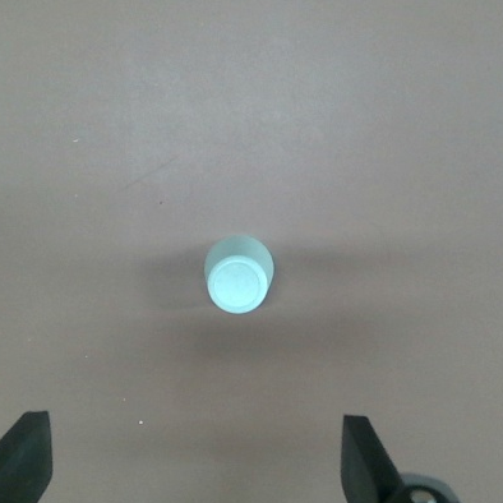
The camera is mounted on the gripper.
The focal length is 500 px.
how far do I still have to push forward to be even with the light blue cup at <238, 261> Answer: About 29.0 cm.
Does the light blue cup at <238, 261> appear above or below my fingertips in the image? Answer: Above.
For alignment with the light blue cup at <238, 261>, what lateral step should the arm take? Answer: Right 1.7 cm.
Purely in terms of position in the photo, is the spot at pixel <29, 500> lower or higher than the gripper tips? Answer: Lower.
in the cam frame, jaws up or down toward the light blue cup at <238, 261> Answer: Up.
